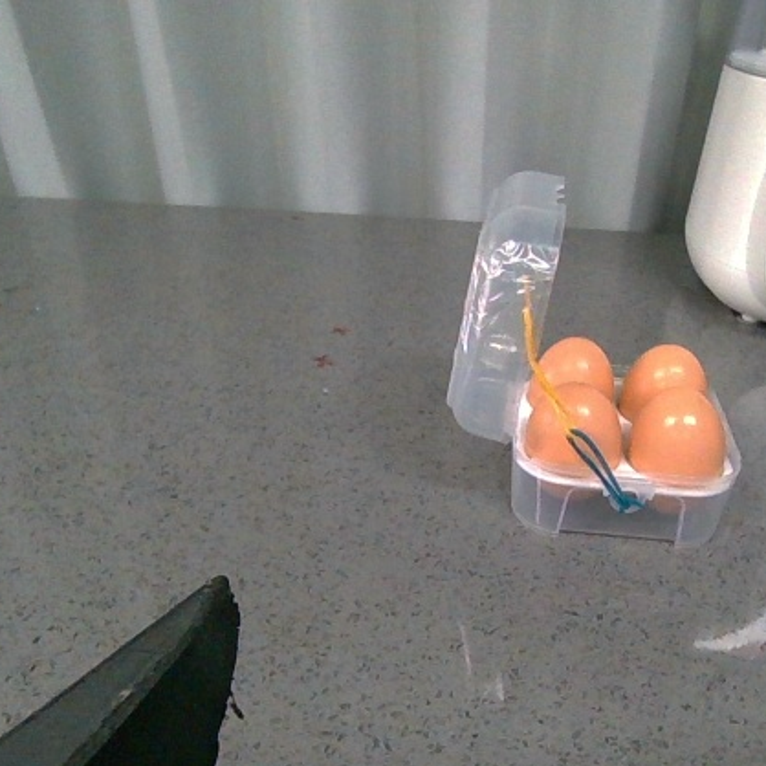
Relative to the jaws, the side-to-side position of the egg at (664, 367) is 8.2 cm right.
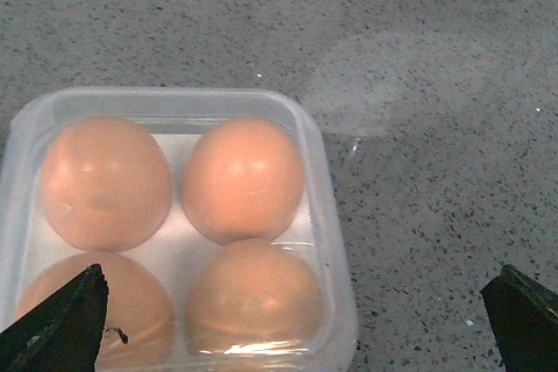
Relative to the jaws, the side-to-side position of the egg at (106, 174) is 5.0 cm left.
